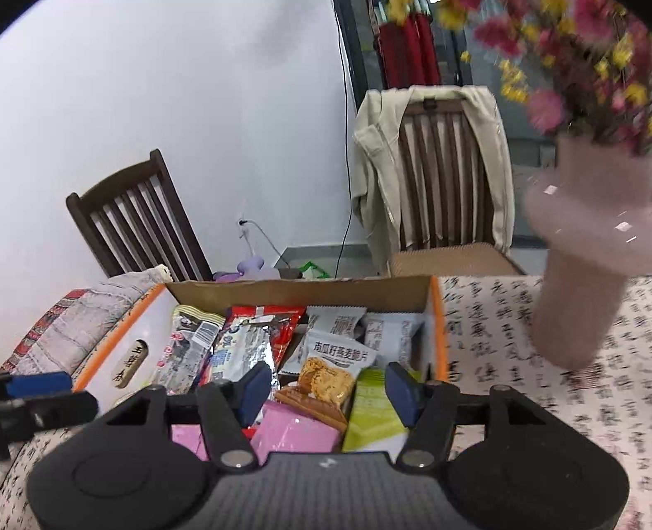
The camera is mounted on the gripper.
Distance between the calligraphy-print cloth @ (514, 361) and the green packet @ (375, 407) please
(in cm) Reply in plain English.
approx 14 cm

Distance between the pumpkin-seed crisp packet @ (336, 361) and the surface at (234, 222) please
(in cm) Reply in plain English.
approx 130 cm

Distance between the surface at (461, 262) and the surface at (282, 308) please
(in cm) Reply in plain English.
approx 72 cm

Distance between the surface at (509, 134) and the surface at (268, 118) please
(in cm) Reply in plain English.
approx 140 cm

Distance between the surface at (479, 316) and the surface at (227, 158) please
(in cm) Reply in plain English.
approx 136 cm

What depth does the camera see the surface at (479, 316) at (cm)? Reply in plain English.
30 cm from the camera.

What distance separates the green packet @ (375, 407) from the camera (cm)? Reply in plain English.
Estimated at 21 cm.

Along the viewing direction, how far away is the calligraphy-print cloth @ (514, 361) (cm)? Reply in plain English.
That's 24 cm.

